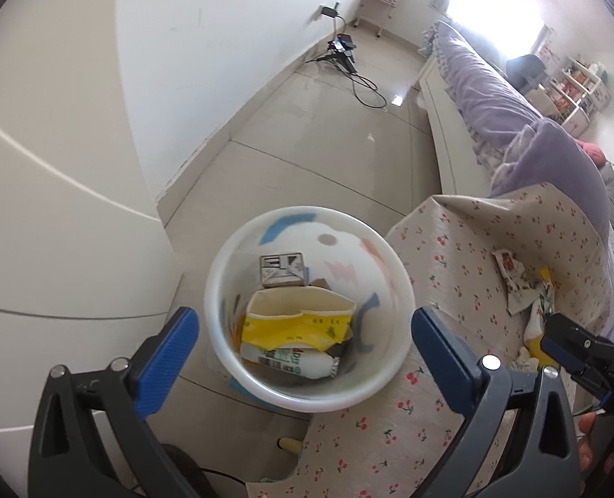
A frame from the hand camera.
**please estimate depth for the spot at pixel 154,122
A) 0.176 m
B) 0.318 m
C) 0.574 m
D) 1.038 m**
B

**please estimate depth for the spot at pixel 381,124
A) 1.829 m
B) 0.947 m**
B

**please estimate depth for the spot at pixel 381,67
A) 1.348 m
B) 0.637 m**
A

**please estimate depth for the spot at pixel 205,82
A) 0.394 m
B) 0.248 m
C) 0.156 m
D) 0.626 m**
A

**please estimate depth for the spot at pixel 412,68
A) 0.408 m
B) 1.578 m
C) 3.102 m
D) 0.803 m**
B

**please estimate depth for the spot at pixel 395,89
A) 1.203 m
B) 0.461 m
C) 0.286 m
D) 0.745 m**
A

